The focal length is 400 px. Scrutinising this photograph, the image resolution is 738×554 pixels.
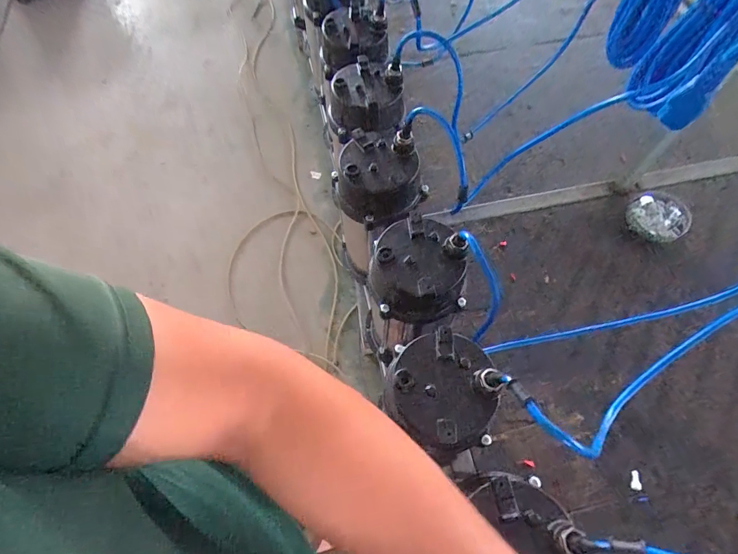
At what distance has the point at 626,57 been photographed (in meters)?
0.51

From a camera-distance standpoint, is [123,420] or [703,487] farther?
[703,487]

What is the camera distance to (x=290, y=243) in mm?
1742

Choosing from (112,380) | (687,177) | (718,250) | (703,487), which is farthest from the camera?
(687,177)

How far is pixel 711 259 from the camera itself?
2.339 feet

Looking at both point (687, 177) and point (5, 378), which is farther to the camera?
point (687, 177)

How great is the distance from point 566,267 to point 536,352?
0.18 meters

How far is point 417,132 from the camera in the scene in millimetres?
821

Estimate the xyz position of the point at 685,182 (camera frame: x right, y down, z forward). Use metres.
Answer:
(0.647, -0.193, 0.817)

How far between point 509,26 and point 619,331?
821 millimetres

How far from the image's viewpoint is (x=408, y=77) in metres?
0.94

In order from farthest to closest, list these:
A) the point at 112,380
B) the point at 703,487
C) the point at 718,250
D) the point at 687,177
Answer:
the point at 687,177, the point at 718,250, the point at 703,487, the point at 112,380

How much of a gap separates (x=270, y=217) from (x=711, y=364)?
157.2 cm

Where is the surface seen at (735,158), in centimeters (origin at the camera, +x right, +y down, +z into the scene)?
(76.8, -24.9, 83.9)

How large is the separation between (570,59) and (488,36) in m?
0.21

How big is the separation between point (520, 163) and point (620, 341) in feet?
1.35

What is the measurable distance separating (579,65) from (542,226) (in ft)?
1.55

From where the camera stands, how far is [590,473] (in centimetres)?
58.8

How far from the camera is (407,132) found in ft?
1.72

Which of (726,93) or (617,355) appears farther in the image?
(726,93)

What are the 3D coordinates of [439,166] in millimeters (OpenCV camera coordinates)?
(154, -242, 875)

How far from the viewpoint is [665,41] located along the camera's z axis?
1.389 feet

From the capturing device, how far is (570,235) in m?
0.76
